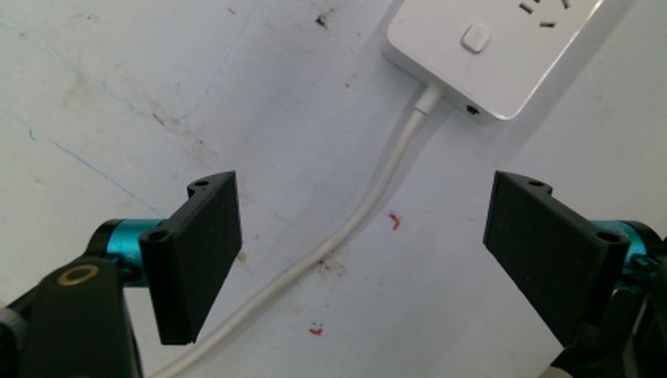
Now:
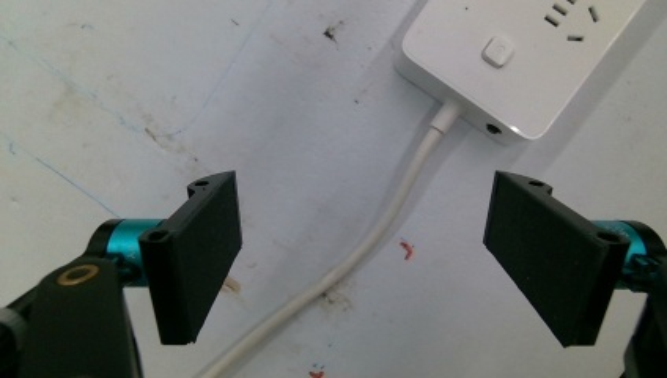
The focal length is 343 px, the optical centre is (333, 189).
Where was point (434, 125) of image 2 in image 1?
[419, 107]
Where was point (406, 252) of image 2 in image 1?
[394, 223]
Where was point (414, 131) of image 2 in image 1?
[401, 112]
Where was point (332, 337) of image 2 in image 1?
[329, 299]
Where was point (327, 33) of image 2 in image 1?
[319, 21]
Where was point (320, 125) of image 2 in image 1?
[314, 108]
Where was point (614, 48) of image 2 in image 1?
[588, 30]
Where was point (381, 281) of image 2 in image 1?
[372, 249]
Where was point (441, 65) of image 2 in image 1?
[423, 52]
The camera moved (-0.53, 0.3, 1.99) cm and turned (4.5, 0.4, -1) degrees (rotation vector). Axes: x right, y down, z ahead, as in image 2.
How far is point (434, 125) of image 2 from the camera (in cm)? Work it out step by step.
Same point in image 1: (419, 107)
Lens distortion: small
Corrected for the turn = (419, 107) rotated by (-4.5, -0.4, 1) degrees = (416, 137)
Parallax in x = 416 - 434 = -18 px
Pixels from centre = 416 - 333 = 83 px
Depth = (focal length * move right - pixels from centre * move ahead) / parallax = (343 * (-0.53) - 83 * 1.99) / (-18) = (-181.79 - 165.17) / (-18) = -346.96 / (-18) = 19.3 cm
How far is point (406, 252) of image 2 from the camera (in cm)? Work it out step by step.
Same point in image 1: (394, 223)
Lens distortion: small
Corrected for the turn = (394, 223) rotated by (-4.5, -0.4, 1) degrees = (391, 251)
Parallax in x = 391 - 406 = -15 px
Pixels from centre = 391 - 333 = 58 px
Depth = (focal length * move right - pixels from centre * move ahead) / parallax = (343 * (-0.53) - 58 * 1.99) / (-15) = (-181.79 - 115.42) / (-15) = -297.21 / (-15) = 19.8 cm
